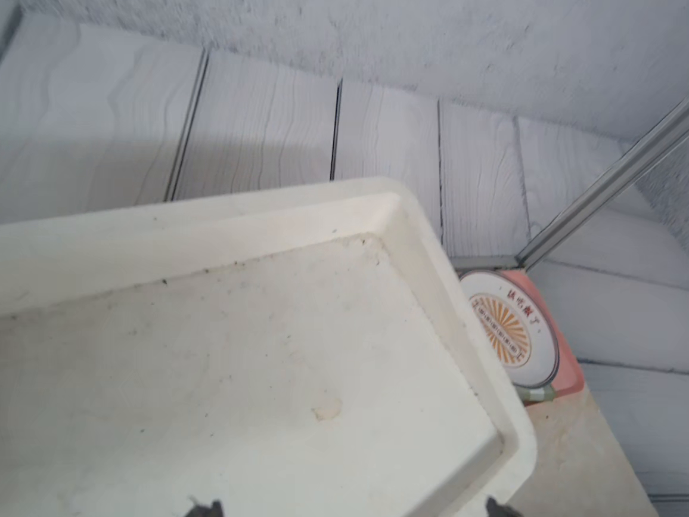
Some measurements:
Give me the range from the camera to the spot at pixel x=406, y=263. (in cm)
From where the picture was taken, the spot at pixel x=406, y=263 is about 27.1 cm away.
Has the spot at pixel x=142, y=402 got more than 7 cm of space between it and the camera? True or false?
True.
What distance is the spot at pixel x=142, y=377 from the camera at in cm?
The z-distance from the camera to the spot at pixel x=142, y=377 is 17.8 cm.
how far away is the spot at pixel x=441, y=301 from the camera in this shot
(in cm)
The distance between the camera and the spot at pixel x=441, y=301 comes out to 25.6 cm.
